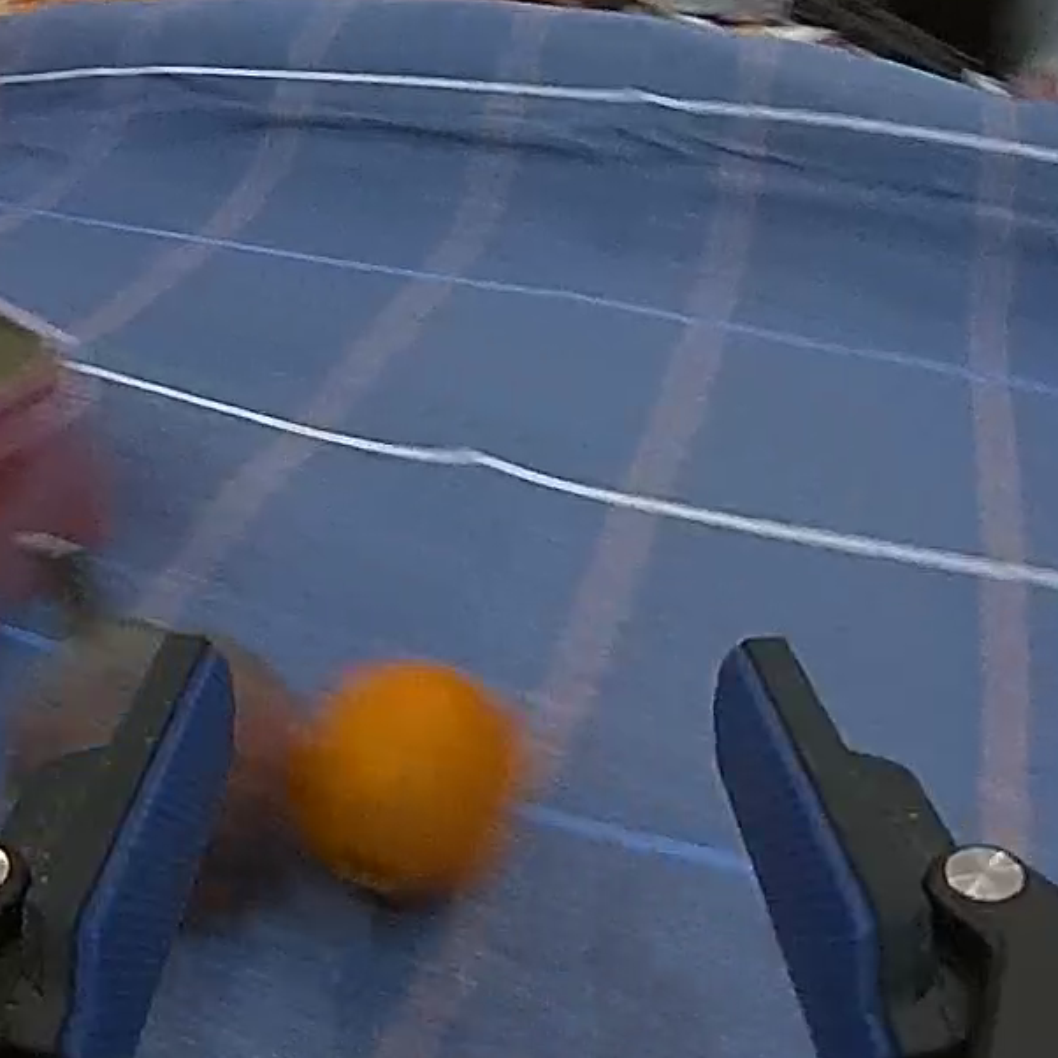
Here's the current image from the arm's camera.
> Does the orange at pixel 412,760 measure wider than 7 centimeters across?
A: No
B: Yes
A
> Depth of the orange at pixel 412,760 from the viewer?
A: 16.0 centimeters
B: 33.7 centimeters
A
